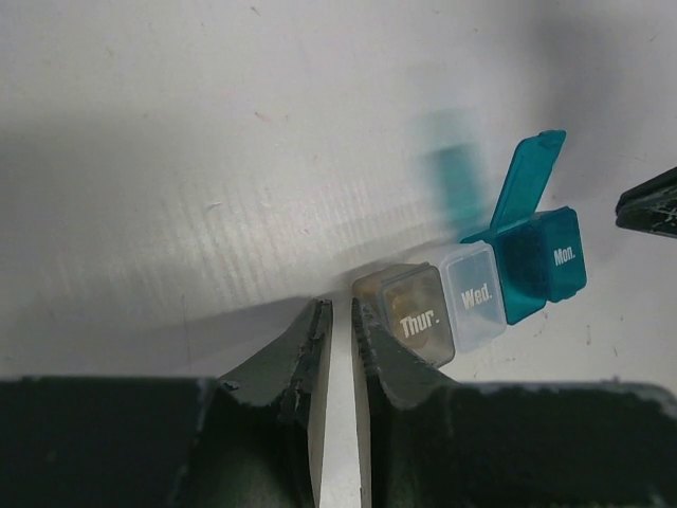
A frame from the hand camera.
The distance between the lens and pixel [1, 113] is 108 mm.
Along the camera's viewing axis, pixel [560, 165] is 218 mm out.
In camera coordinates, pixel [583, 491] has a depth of 29 mm.
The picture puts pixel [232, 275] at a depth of 138 mm.
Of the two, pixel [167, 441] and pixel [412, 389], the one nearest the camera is pixel [167, 441].
